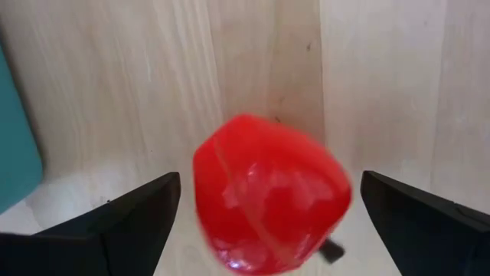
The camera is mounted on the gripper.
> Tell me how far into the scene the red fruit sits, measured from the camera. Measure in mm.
Roughly 79 mm
